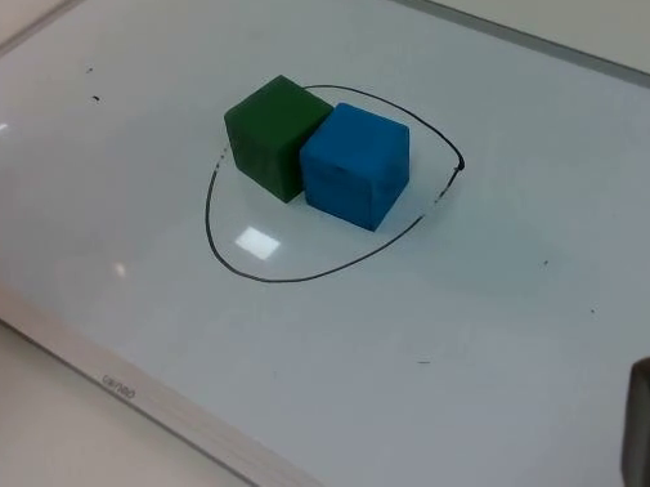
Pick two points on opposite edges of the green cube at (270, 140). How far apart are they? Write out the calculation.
Physical span ≈ 6.7 cm
Endpoints: (248, 176), (303, 89)
Apparent span = sqrt((303 - 248)^2 + (176 - 89)^2) = 103 px
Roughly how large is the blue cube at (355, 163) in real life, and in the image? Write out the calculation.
Physical span ≈ 6.8 cm
Endpoints: (333, 215), (376, 115)
Apparent span = sqrt((376 - 333)^2 + (215 - 115)^2) = 109 px
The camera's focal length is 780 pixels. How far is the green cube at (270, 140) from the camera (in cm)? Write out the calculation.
Distance from the camera = focal length * physical span / apparent span = 780 * 6.7 / 103 = 50.7 cm
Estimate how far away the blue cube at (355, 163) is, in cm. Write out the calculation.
Distance from the camera = focal length * physical span / apparent span = 780 * 6.8 / 109 = 48.7 cm
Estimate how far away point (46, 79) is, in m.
0.58
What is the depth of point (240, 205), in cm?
50.0
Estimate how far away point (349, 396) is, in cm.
41.2
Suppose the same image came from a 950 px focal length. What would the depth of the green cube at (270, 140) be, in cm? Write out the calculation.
Distance from the camera = focal length * physical span / apparent span = 950 * 6.7 / 103 = 61.8 cm
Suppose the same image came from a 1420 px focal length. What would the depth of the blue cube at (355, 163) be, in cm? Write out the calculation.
Distance from the camera = focal length * physical span / apparent span = 1420 * 6.8 / 109 = 88.6 cm
